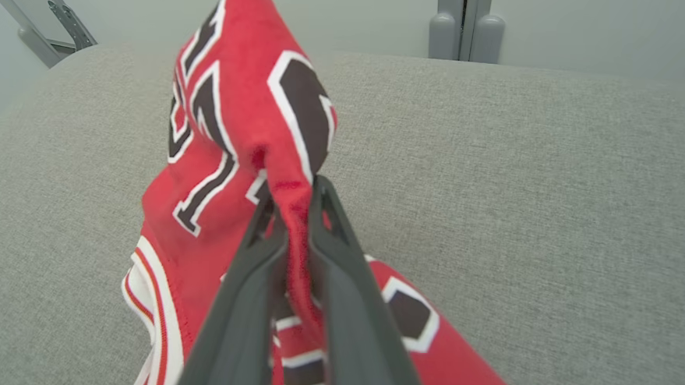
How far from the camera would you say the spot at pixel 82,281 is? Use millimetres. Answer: Close to 278 mm.
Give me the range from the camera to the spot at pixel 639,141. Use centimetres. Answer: I'd say 29.2 cm.
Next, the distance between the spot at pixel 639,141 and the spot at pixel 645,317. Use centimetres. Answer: I'd say 13.0 cm.
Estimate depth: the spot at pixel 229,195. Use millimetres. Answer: Estimated at 116 mm.
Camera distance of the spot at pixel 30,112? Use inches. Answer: Maybe 16.8 in.
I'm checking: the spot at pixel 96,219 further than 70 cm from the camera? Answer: No
